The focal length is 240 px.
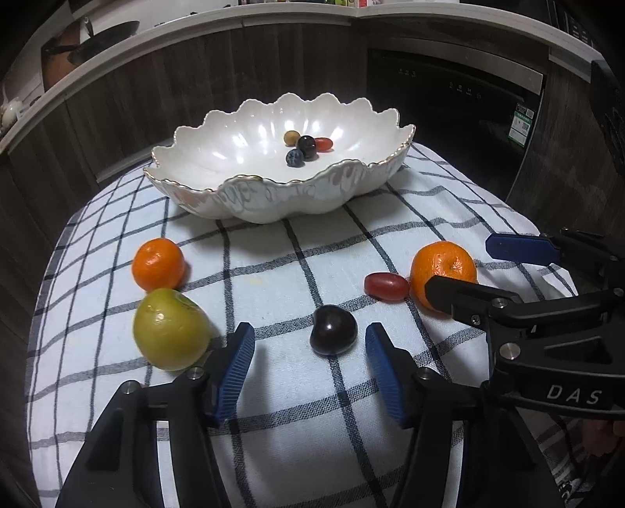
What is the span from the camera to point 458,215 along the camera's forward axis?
20.1 cm

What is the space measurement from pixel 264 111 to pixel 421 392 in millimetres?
384

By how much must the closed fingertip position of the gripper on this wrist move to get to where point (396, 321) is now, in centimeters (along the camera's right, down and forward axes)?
(5.5, 0.0, 1.3)

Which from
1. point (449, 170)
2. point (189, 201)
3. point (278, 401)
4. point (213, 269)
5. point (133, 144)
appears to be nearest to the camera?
point (278, 401)

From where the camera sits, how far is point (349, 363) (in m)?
0.128

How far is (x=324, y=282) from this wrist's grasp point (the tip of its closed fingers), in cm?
4.5

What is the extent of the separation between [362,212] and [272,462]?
20.4cm

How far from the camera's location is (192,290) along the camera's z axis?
166mm

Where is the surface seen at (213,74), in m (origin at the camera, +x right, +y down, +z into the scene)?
(-0.281, -0.561, 0.492)

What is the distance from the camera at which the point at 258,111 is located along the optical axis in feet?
0.999

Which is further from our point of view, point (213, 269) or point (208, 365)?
point (213, 269)

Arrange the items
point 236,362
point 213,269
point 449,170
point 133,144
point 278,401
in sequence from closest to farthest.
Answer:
1. point 236,362
2. point 278,401
3. point 213,269
4. point 449,170
5. point 133,144

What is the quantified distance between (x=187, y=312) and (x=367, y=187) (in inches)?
6.27

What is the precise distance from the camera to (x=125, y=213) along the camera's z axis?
24.0 cm

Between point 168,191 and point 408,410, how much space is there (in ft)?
0.633

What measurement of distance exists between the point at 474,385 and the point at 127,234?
34.2 centimetres

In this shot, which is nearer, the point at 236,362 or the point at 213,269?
the point at 236,362

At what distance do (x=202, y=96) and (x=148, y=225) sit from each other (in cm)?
57.4

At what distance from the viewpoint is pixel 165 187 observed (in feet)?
0.488

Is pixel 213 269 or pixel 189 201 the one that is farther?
pixel 213 269

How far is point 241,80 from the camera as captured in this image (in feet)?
1.775

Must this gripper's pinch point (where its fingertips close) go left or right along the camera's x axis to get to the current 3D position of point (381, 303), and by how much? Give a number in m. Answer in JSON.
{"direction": "right", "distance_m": 0.047}

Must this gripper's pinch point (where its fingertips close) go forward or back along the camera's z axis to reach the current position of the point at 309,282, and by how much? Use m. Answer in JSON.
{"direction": "forward", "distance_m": 0.037}

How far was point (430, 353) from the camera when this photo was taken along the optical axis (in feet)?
0.414

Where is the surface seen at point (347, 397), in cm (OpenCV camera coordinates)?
(2.0, 7.0, 11.5)

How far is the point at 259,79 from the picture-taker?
0.559 meters

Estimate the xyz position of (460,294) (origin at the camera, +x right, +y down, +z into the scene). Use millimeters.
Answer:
(68, 12, 93)
